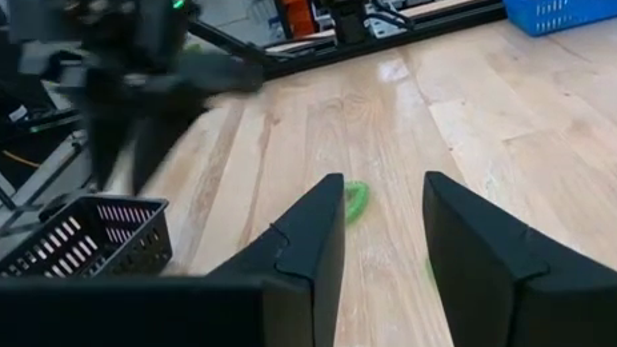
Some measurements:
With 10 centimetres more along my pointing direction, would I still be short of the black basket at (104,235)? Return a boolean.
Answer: true
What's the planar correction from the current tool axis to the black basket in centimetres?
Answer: 22.8 centimetres to the left; 18.7 centimetres down
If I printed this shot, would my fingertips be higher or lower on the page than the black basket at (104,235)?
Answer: higher
